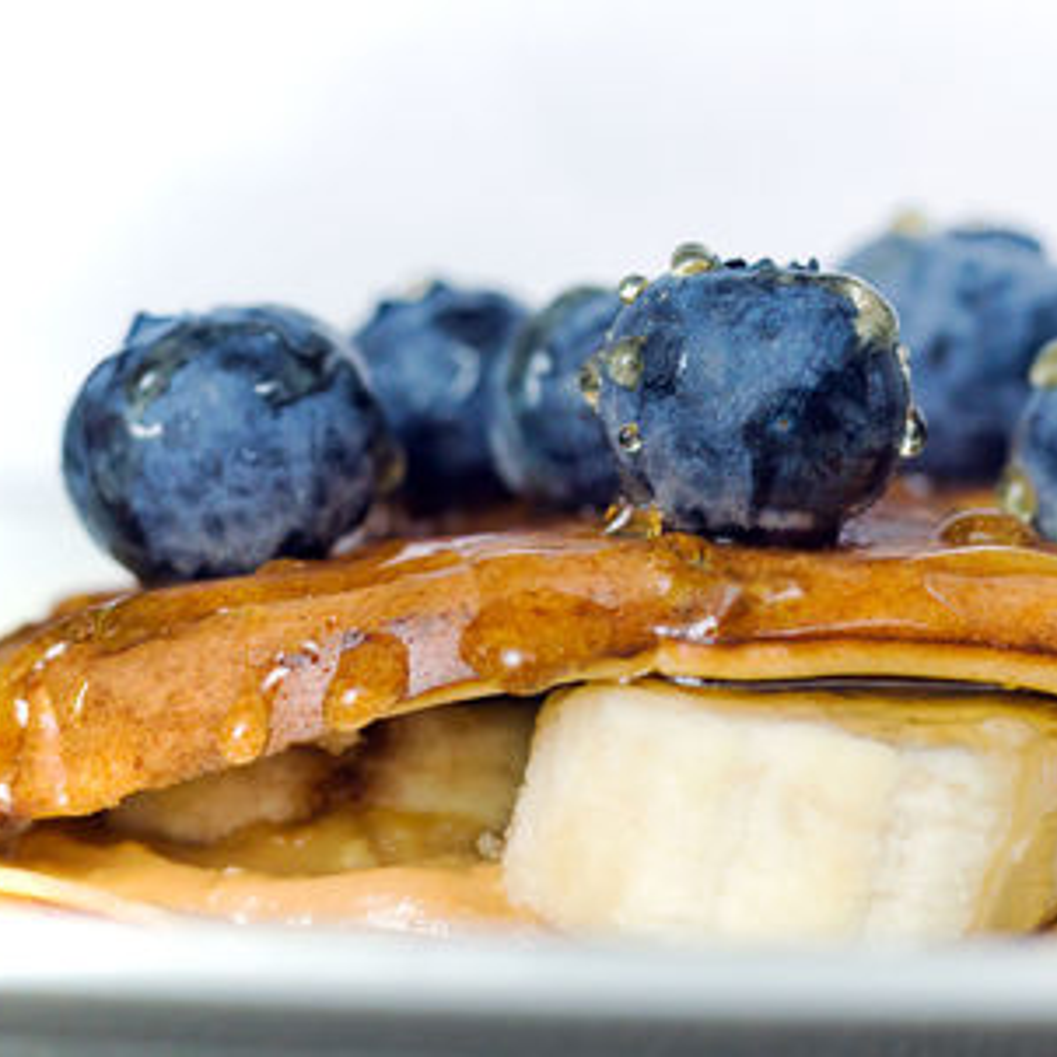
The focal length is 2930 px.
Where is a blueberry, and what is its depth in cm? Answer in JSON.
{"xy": [225, 442], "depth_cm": 15.7}
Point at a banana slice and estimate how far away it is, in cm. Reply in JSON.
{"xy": [806, 810], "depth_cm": 13.9}
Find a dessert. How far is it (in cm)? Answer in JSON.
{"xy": [764, 670], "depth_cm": 14.0}
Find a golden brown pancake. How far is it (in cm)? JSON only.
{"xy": [715, 617], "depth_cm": 14.1}
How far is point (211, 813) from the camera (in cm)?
15.1
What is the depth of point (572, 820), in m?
0.142
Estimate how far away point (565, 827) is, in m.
0.142
